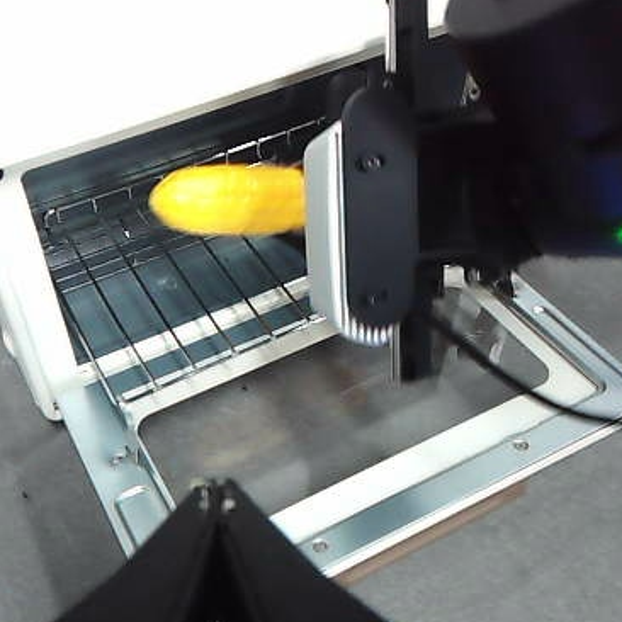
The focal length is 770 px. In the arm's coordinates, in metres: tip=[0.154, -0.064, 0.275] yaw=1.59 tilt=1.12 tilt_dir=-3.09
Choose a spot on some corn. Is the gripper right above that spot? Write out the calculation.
Corn: pixel (231, 199)
Spot straight below the gripper: below the image
Error right in the image ≈ 0.000 m
Error up in the image ≈ 0.210 m
Image right, in the arm's axes = (cos(yaw), sin(yaw)) = (cos(1.59), sin(1.59)) = (-0.019, 1.000)
Image up, in the arm's axes = (-sin(yaw), cos(yaw)) = (-1.000, -0.019)
Move = error right × image right + error up × image up = 0.000 × (-0.019, 1.000) + 0.210 × (-1.000, -0.019) = (-0.210, -0.004) m
Target = tip + move = (0.154, -0.064) + (-0.210, -0.004) = (-0.056, -0.068) m
Length of the move = √((-0.210)² + (-0.004)²) = 0.210 m
Lined up (within 0.02 m)? 0.210 ≥ 0.02, so no
